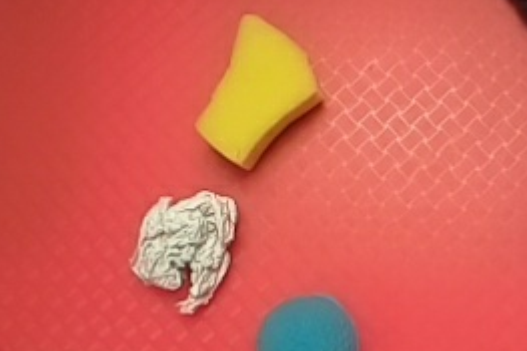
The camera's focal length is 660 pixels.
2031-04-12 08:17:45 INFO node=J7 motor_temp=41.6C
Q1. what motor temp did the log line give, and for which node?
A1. the log line gives a motor temp of 41.6C for node J7.

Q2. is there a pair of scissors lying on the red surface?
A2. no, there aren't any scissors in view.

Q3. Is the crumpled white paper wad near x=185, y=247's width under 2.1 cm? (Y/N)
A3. N

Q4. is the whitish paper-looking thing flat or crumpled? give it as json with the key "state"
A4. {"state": "crumpled"}

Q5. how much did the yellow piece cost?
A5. i can't tell what it cost from a photo.

